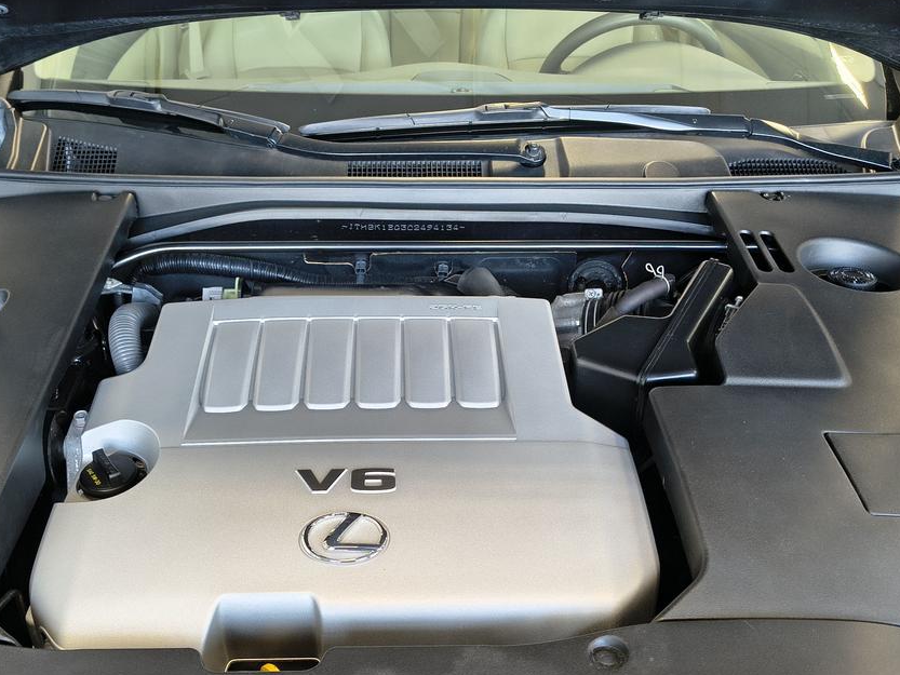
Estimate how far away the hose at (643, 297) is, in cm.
110.5
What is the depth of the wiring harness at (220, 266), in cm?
114.0
